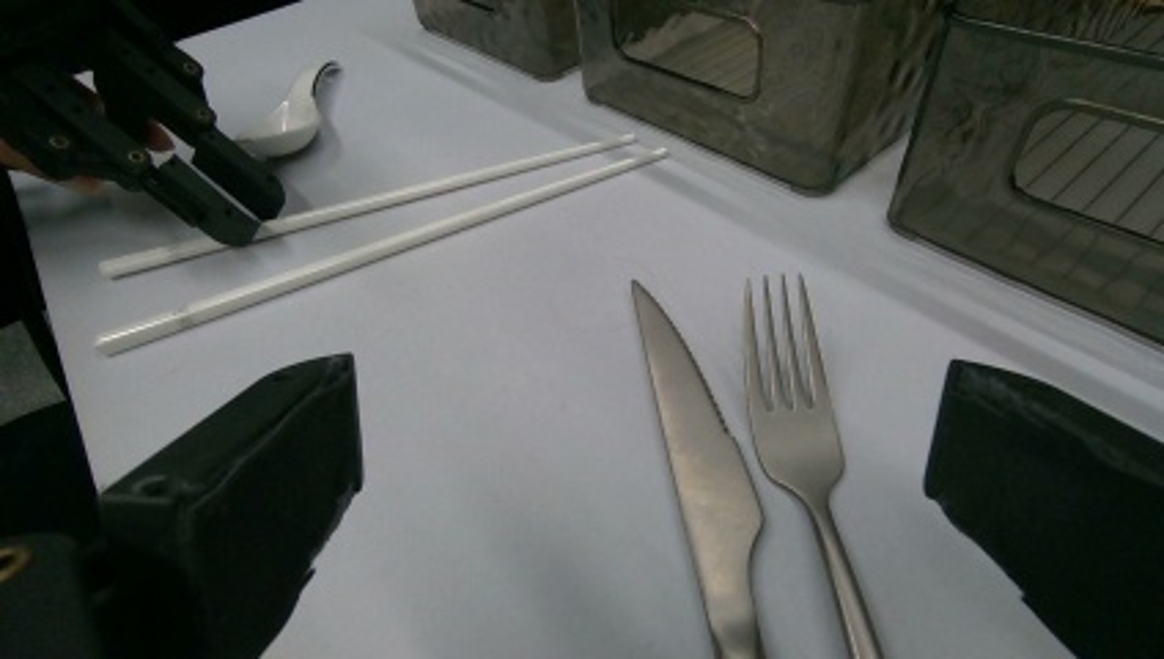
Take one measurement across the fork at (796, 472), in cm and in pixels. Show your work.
Physical size ≈ 1.9 cm
Edges: (772, 478), (842, 463)
Apparent size = √((842 − 772)² + (478 − 463)²) = 72 px
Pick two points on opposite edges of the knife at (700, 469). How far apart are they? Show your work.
Physical size ≈ 2.0 cm
Edges: (673, 476), (742, 460)
Apparent size = √((742 − 673)² + (476 − 460)²) = 71 px
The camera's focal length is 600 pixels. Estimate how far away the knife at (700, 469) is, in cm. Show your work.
Distance from the camera = focal length × physical size ÷ apparent size = 600 × 2.0 ÷ 71 = 16.9 cm
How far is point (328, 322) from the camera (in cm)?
23.1
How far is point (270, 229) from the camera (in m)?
0.277
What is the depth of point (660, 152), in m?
0.275
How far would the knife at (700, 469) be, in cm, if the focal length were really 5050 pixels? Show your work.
Distance from the camera = focal length × physical size ÷ apparent size = 5050 × 2.0 ÷ 71 = 142.3 cm
